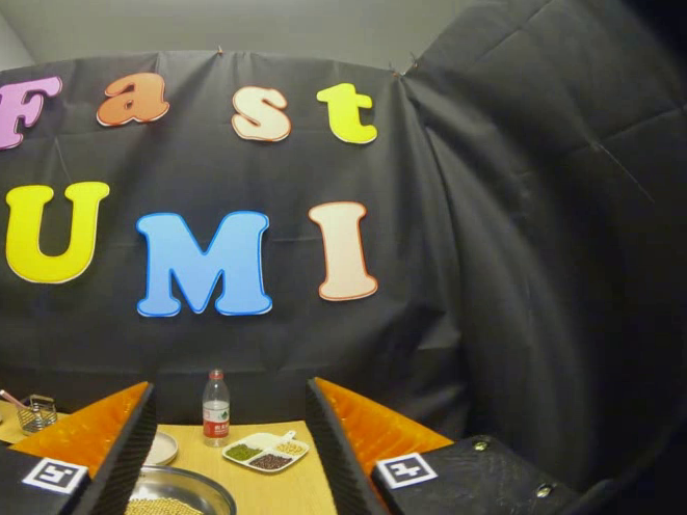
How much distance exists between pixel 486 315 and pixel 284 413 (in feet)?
1.993

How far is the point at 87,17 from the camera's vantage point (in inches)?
49.69

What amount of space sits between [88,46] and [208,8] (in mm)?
1060

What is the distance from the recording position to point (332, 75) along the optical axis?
110.8 cm

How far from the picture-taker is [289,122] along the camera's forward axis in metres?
0.983

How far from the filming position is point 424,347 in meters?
0.914

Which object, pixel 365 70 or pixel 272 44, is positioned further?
pixel 272 44

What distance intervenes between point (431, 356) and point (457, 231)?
40.6 cm

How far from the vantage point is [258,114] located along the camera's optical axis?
0.953 metres

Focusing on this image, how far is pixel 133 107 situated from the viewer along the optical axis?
805 millimetres

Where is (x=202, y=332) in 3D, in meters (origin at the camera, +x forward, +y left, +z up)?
(0.763, 0.344, -0.221)

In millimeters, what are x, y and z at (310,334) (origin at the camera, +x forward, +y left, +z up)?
(860, 79, -231)

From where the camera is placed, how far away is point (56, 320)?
2.006 ft

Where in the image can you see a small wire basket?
[34,410]

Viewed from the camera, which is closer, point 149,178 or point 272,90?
point 149,178

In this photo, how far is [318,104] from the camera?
3.408ft

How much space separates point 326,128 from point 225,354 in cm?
83.7

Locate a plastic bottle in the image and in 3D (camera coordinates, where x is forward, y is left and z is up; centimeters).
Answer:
(214,408), at (61.8, 25.1, -38.0)

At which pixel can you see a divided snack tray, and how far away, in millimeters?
(268, 453), 592 millimeters
